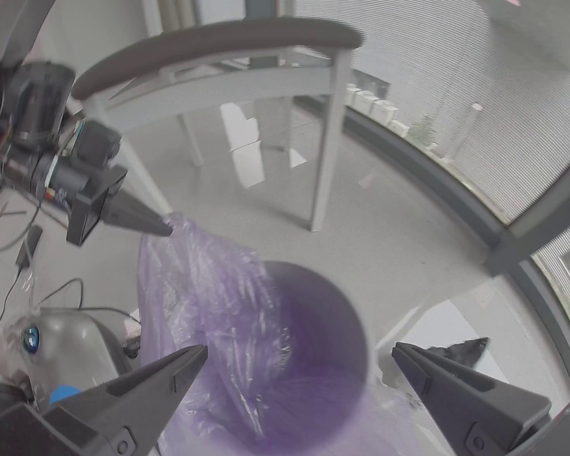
Prompt: Please determine how far apart the spot at column 252, row 73 and the spot at column 159, row 228 are. Give it in centimetres.
Response: It's about 20.7 cm.

Prompt: Between the spot at column 339, row 241 and the spot at column 159, row 228, which is further from where the shot was taken?
Response: The spot at column 339, row 241 is more distant.

Prompt: If you measured straight from the spot at column 465, row 160 to the spot at column 415, row 182 with a ruler, what would you get in centimetres?
Response: Around 19.6 cm, point to point.

Prompt: Let me know how far beyond the spot at column 425, row 329 the spot at column 415, row 182 sits along the viewing direction. Give it in centimetres.
Response: The spot at column 415, row 182 is farther by 27.3 cm.

